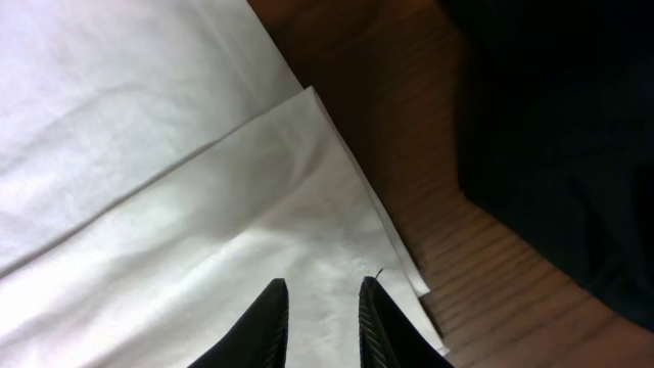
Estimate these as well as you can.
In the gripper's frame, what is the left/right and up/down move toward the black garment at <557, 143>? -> right: 3.1 in, then up: 1.5 in
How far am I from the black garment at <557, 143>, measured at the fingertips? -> 3.7 in
